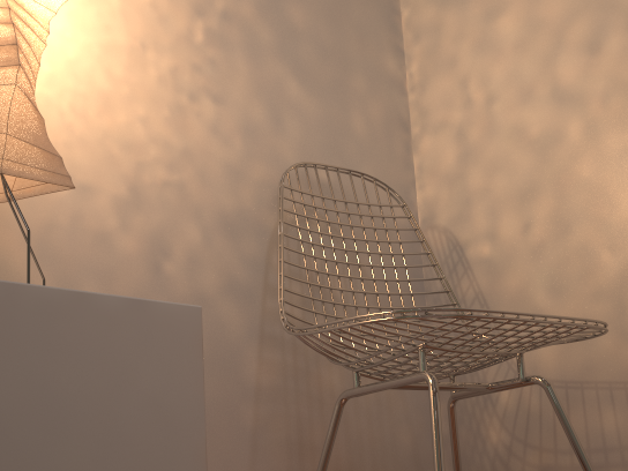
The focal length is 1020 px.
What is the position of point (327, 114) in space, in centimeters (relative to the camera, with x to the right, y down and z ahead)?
(3, -27, 232)

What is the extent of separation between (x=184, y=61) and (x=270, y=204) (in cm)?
33

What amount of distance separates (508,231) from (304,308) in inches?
23.0

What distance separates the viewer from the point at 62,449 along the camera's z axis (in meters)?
1.15

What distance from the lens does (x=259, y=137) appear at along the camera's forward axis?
2144mm

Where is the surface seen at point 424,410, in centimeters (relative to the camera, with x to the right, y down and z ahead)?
(25, 40, 231)

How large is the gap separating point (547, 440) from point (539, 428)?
32mm

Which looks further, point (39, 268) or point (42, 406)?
point (39, 268)

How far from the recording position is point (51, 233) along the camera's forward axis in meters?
1.74

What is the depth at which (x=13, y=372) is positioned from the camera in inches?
44.6

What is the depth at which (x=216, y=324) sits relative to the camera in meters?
1.94

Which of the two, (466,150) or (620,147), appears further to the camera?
(466,150)

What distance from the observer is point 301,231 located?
2.17 meters

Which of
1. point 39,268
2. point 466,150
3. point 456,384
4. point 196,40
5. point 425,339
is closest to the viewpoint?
point 39,268

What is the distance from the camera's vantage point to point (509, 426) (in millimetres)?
2184

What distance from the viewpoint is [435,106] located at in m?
2.48

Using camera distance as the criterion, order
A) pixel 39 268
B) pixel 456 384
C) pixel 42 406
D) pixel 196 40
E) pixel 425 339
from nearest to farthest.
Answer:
1. pixel 42 406
2. pixel 39 268
3. pixel 425 339
4. pixel 456 384
5. pixel 196 40

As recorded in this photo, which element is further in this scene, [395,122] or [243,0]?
[395,122]

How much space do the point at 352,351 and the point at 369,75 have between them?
0.69 metres

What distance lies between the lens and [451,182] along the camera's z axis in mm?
2409

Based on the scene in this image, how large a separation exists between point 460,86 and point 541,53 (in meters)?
0.23

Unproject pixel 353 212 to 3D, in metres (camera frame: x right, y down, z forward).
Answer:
(0.09, -0.05, 2.16)

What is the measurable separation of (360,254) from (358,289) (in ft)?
0.27
